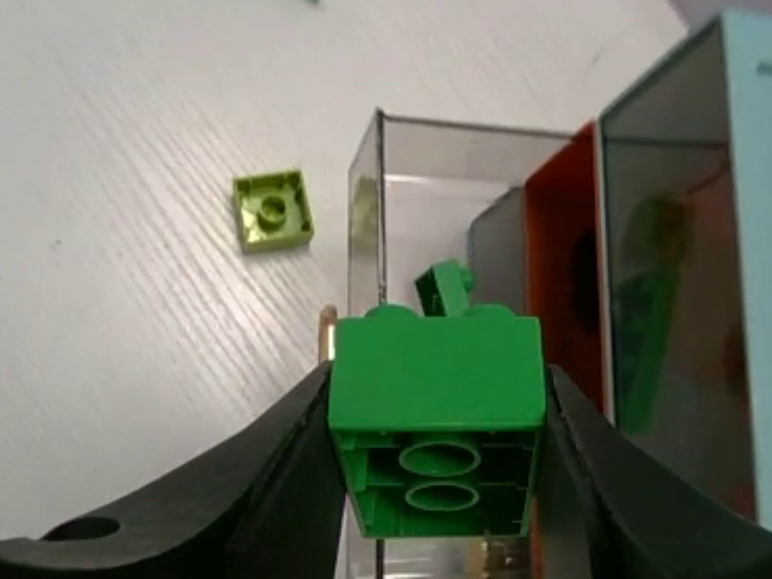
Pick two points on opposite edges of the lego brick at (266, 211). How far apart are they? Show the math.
Real size ≈ 3.5 cm
Endpoints: (235, 217), (309, 205)
Apparent size = √((309 − 235)² + (217 − 205)²) = 75 px
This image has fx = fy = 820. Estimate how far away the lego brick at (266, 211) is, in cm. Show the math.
Distance = focal length × real size / apparent size = 820 × 3.5 / 75 = 38.3 cm
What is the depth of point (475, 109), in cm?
43.8
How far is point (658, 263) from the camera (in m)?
0.235
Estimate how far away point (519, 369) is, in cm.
13.2
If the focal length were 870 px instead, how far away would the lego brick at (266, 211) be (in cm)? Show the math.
Distance = focal length × real size / apparent size = 870 × 3.5 / 75 = 40.6 cm
